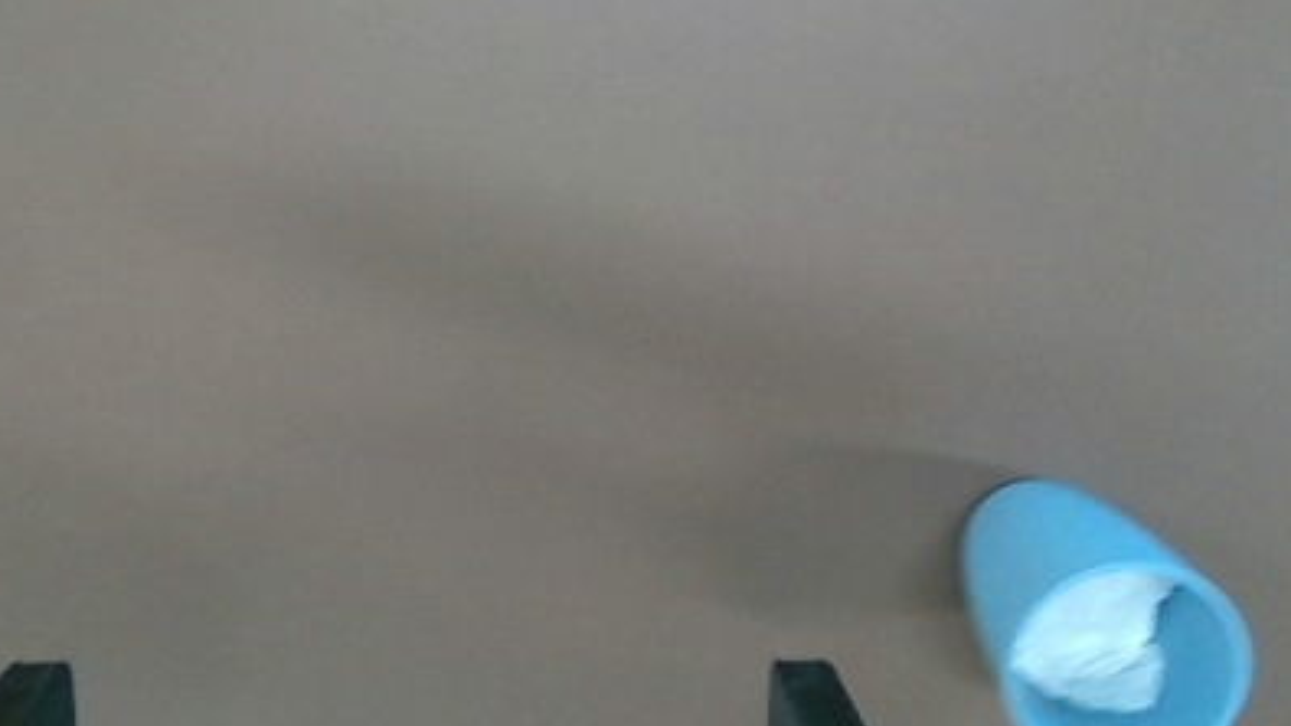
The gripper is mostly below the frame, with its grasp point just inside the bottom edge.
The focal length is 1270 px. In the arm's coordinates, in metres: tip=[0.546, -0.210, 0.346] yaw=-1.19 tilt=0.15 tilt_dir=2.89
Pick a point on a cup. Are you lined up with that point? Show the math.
Cup: pixel (1040, 537)
Spot straight below the gripper: (557, 187)
Gap right in the image ≈ 0.178 m
Gap up in the image ≈ -0.120 m
Image right, in the arm's axes = (cos(yaw), sin(yaw)) = (cos(-1.19), sin(-1.19)) = (0.372, -0.928)
Image up, in the arm's axes = (-sin(yaw), cos(yaw)) = (0.928, 0.372)
Move = gap right × image right + gap up × image up = 0.178 × (0.372, -0.928) + (-0.120) × (0.928, 0.372) = (-0.045, -0.210) m
New position = tip + move = (0.546, -0.210) + (-0.045, -0.210) = (0.501, -0.420) m
Distance to move = √((-0.045)² + (-0.210)²) = 0.215 m
Lined up (within 0.02 m)? 0.215 ≥ 0.02, so no
